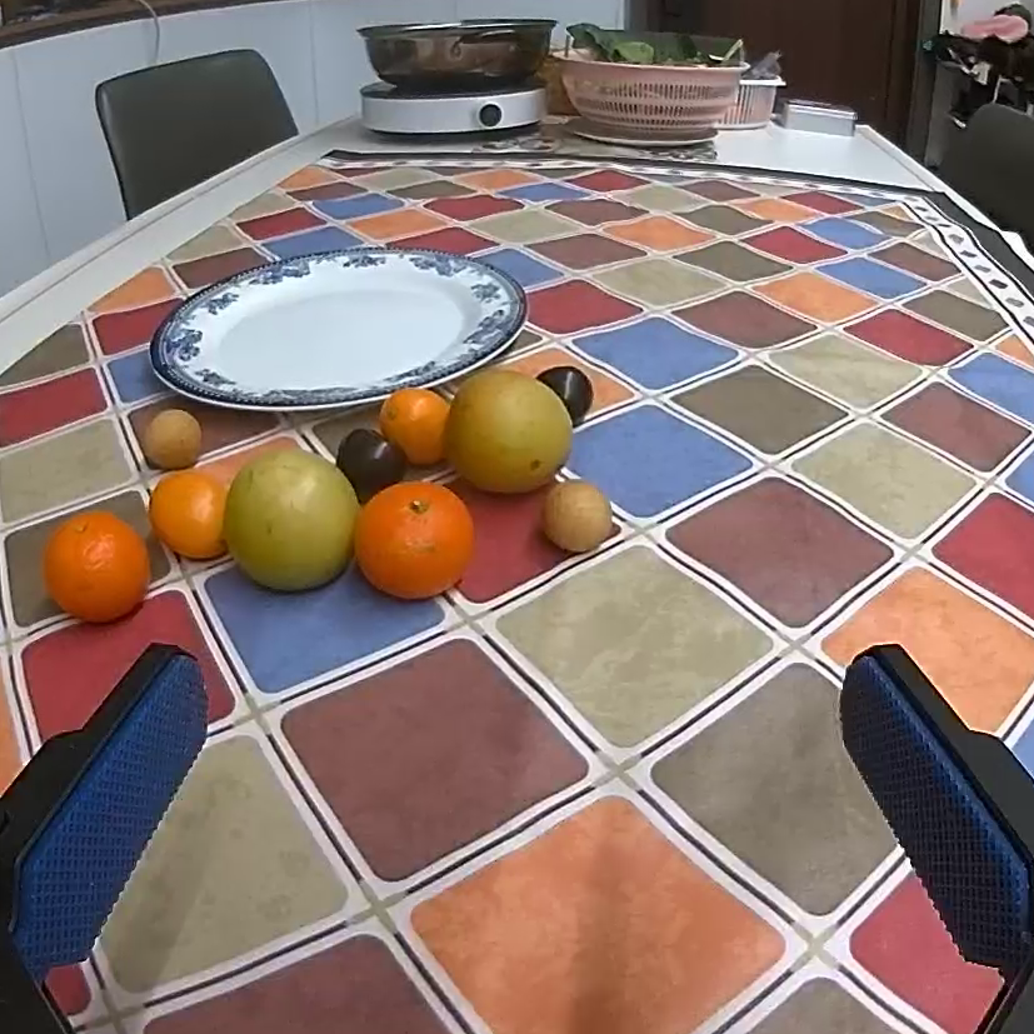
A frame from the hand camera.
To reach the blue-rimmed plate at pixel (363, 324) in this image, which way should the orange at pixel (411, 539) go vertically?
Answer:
up
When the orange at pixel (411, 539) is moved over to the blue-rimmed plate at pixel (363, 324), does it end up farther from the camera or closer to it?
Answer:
farther
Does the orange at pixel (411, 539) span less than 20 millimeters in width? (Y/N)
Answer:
N
